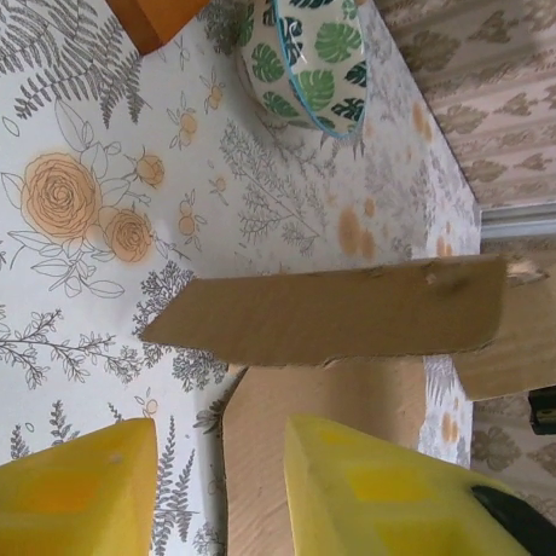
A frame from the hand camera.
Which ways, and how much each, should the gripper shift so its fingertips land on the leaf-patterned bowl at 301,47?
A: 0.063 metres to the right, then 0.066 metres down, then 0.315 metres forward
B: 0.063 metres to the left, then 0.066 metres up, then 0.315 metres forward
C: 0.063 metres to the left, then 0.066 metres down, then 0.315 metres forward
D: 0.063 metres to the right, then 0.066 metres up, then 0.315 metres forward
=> D
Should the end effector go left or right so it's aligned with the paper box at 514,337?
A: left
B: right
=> B
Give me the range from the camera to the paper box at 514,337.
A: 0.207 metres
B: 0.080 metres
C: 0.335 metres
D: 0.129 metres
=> A
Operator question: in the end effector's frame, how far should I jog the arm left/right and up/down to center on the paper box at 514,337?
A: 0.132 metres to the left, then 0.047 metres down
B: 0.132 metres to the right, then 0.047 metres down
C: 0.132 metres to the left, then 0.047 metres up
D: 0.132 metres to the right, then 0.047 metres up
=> B
